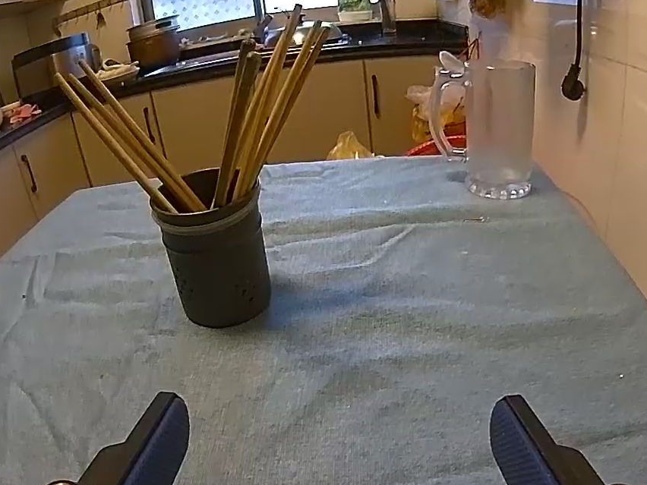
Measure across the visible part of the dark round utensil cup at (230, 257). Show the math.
Actual size ~ 7.0 cm
Endpoints: (171, 268), (265, 251)
Apparent size = sqrt((265 - 171)**2 + (268 - 251)**2) = 96 px
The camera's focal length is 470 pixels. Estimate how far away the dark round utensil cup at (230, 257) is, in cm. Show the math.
Distance from the camera = focal length * actual size / apparent size = 470 * 7.0 / 96 = 34.3 cm
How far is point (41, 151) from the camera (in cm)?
129.9
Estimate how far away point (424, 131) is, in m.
1.260
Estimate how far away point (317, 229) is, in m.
0.468
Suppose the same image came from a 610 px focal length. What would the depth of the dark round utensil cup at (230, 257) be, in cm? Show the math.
Distance from the camera = focal length * actual size / apparent size = 610 * 7.0 / 96 = 44.5 cm
